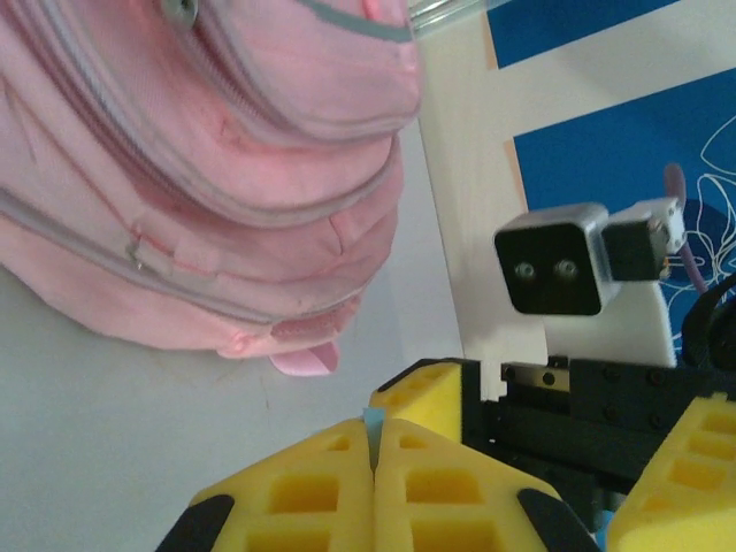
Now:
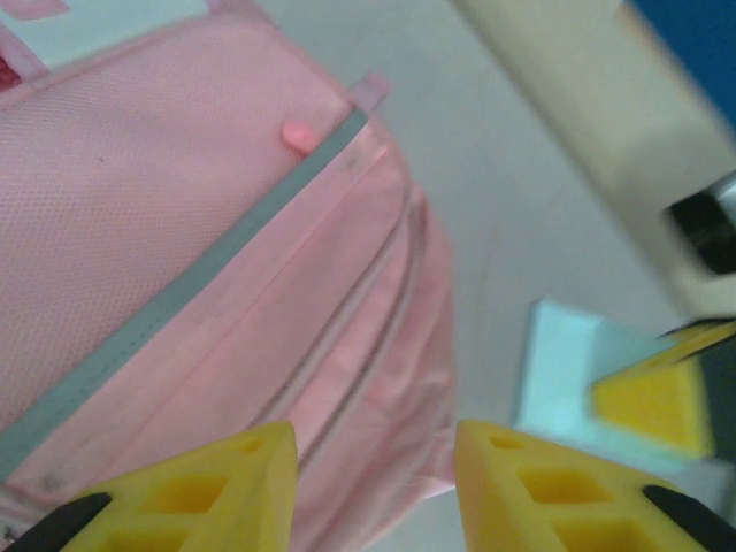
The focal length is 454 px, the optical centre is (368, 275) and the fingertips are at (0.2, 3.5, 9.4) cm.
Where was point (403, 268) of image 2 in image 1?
[389, 160]
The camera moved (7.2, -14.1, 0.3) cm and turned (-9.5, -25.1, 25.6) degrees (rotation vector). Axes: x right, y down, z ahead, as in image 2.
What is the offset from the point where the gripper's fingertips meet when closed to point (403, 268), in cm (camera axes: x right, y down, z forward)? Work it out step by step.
Same point in image 1: (389, 160)
Lens distortion: small
With the camera's turn undone = (389, 160) rotated by (9.5, 25.1, -25.6) degrees = (524, 15)
Disparity in y = 15 - 268 = -253 px
Pixels from centre = 15 - 275 = -260 px
Depth = (focal length × move down - pixels from centre × move ahead) / disparity = (454 × (-14.1) - (-260) × 0.3) / (-253) = (-6401.4 - (-78)) / (-253) = -6323.4 / (-253) = 25.0 cm
Right of the camera = (x - centre x) × depth / focal length = (403 - 368) × 25.0 / 454 = 1.9 cm
Down from the camera = (y - centre y) × depth / focal length = (268 - 275) × 25.0 / 454 = -0.4 cm
From the fingertips = (right, down, depth) - fingertips = (1.9, -0.4, 25.0) - (0.2, 3.5, 9.4) = (1.7, -3.9, 15.6) cm
If I closed now, would that point be between the fingertips? no
